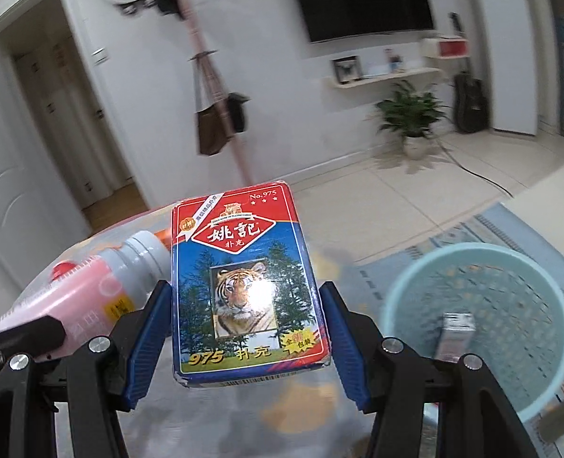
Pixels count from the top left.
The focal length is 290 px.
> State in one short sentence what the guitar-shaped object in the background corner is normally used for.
It is normally used for playing music.
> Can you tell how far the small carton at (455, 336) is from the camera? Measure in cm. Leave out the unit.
38.9
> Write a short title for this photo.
Gripper Holding a Tiger-Print Card Box
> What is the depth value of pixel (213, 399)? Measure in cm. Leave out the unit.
20.8
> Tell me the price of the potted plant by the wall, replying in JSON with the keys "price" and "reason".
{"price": null, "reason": "The photo doesn't show what the plant cost, so I can't tell."}
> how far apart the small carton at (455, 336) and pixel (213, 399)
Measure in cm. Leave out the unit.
38.4
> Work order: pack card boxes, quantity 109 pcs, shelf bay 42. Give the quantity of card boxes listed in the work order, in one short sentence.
The work order lists 109 pcs of card boxes.
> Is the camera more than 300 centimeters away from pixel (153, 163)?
No
